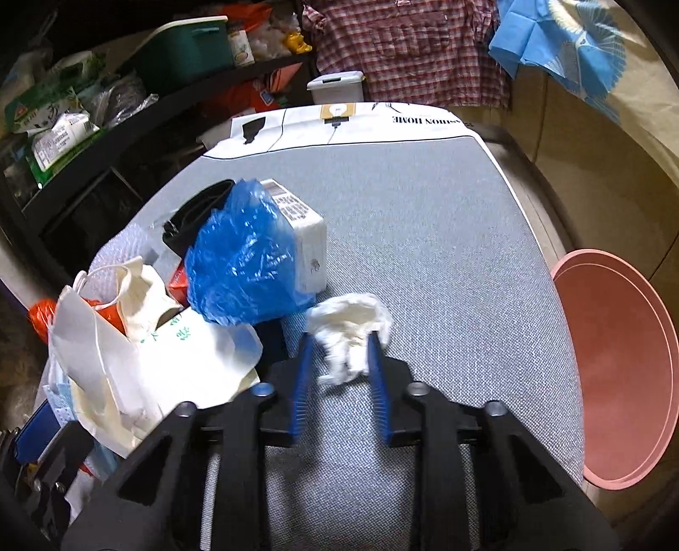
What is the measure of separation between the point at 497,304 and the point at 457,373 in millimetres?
49

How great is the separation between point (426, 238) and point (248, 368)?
5.68 inches

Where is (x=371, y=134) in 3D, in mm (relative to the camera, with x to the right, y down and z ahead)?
(46, -203, 326)

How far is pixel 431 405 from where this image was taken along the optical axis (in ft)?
0.227

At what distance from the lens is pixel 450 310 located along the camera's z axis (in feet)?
0.457

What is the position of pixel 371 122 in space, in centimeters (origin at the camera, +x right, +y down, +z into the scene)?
(4.9, -23.7, 34.4)

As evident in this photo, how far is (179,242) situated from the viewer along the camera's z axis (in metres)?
0.155

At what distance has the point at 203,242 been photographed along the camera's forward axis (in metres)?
0.104

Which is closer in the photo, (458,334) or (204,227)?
(204,227)

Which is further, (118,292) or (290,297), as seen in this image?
(118,292)

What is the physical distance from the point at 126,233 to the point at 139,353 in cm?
14.8

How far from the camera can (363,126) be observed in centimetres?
34.4

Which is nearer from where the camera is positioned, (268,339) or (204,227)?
(204,227)

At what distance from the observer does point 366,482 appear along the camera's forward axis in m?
0.091

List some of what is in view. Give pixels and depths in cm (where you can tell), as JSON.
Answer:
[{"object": "white paper bag", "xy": [102, 360]}, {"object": "black band", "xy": [195, 212]}, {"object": "blue bag", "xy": [242, 263], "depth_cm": 9.5}, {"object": "table", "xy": [425, 237], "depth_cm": 18.0}, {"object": "crumpled white tissue", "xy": [348, 331], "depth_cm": 12.8}, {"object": "pink bin", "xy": [620, 365]}]

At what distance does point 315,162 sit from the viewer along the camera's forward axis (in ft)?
0.968

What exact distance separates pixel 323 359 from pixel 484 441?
0.090m

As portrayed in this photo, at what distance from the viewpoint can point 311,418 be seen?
11.7 cm
